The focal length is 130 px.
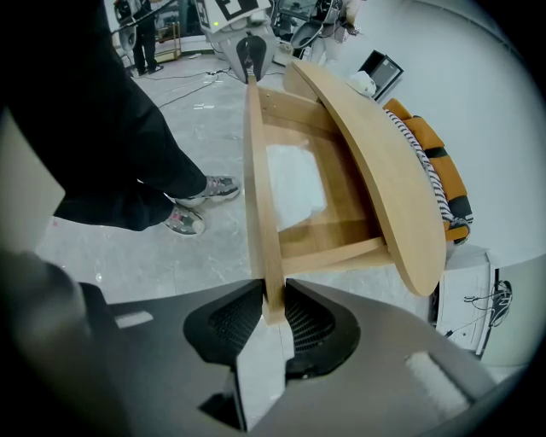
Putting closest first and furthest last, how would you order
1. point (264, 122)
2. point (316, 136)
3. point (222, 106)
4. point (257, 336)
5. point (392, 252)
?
point (392, 252) < point (264, 122) < point (316, 136) < point (257, 336) < point (222, 106)

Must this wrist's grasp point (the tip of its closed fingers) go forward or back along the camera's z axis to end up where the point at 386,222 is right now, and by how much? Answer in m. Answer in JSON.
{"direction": "forward", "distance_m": 0.038}

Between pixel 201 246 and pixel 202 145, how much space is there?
20.41 inches

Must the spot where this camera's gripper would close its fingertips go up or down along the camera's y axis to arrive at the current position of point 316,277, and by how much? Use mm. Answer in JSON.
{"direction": "down", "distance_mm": 223}

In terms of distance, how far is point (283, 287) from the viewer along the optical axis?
102 mm

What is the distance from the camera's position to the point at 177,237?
43.8cm

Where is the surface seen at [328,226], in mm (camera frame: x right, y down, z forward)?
(93, 16, 214)

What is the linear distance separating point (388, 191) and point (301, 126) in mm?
229

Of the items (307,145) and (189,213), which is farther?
(189,213)

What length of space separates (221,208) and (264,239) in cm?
46.2

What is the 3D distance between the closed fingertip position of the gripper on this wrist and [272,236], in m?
0.037

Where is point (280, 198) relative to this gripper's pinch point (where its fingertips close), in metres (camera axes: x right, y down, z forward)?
(0.013, -0.074, 0.033)

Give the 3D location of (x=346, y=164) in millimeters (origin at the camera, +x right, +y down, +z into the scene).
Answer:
(177, -130, 279)

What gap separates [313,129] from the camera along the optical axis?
278 millimetres

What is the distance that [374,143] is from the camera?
19.7cm

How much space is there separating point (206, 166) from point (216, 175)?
7.5 cm

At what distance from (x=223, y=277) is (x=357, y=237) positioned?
45.7 cm

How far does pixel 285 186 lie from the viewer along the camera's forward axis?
144 millimetres

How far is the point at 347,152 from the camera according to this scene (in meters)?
0.295

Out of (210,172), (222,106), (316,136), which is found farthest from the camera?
(222,106)

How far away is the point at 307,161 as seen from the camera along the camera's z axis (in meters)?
0.162

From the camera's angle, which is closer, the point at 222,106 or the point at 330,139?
the point at 330,139

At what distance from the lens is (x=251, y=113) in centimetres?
13.5

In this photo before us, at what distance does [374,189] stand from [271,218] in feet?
0.518

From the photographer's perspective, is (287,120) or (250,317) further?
(287,120)

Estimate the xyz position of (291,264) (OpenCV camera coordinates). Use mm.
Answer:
(17, 46, 121)

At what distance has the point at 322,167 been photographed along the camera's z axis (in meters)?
0.253
